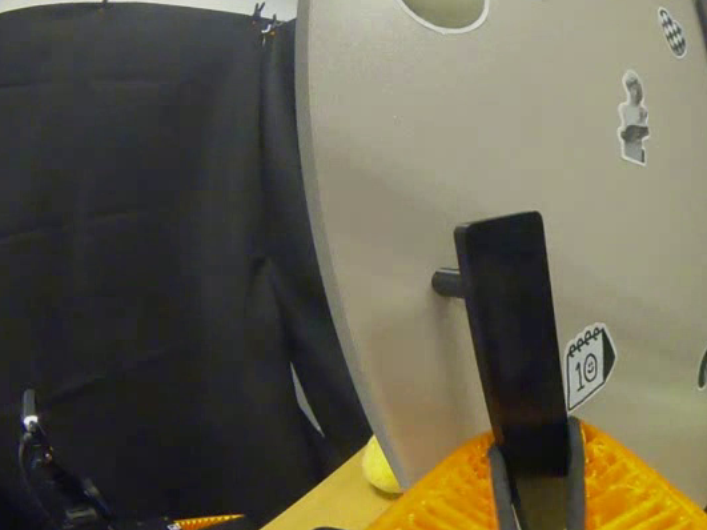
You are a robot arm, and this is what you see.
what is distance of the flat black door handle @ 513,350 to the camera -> Somewhere near 102 mm.
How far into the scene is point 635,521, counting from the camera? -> Point 635,521 sits about 62 mm away.
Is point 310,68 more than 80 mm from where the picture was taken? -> yes
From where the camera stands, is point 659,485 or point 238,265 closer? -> That would be point 659,485.
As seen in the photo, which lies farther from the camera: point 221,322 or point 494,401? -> Farther: point 221,322
